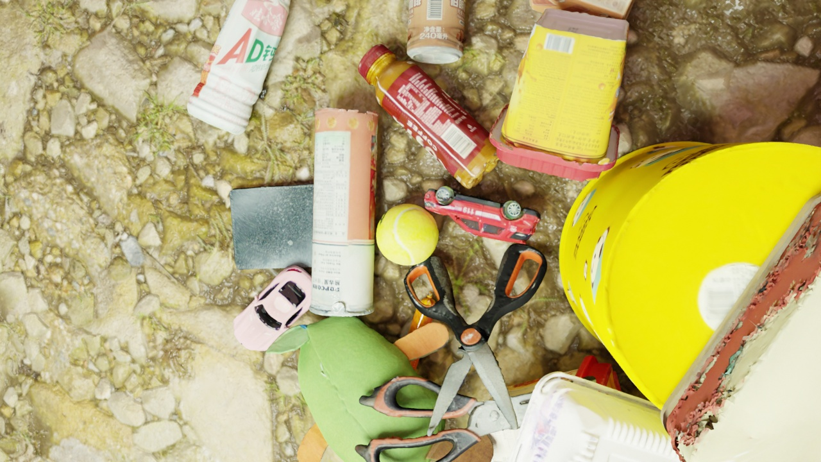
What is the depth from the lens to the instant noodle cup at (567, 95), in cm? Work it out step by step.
Edge pixels: (577, 11), (549, 174)
True size across the view ≈ 15.0 cm
Size in the image = √((577 - 549)² + (174 - 11)²) = 165 px
Focal length ≈ 590 px
Depth = focal length · true size / size in the image = 590 · 15.0 / 165 = 53.6 cm
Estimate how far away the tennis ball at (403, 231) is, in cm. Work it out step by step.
Edge pixels: (375, 235), (438, 235)
True size across the view ≈ 6.7 cm
Size in the image = 438 - 375 = 63 px
Depth = focal length · true size / size in the image = 590 · 6.7 / 63 = 62.7 cm
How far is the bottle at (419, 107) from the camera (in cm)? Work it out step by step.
Edge pixels: (366, 52), (488, 172)
True size across the view ≈ 17.7 cm
Size in the image = √((488 - 366)² + (172 - 52)²) = 171 px
Depth = focal length · true size / size in the image = 590 · 17.7 / 171 = 61.1 cm
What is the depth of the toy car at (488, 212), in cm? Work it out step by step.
Edge pixels: (423, 201), (536, 225)
True size across the view ≈ 11.9 cm
Size in the image = √((536 - 423)² + (225 - 201)²) = 116 px
Depth = focal length · true size / size in the image = 590 · 11.9 / 116 = 60.5 cm
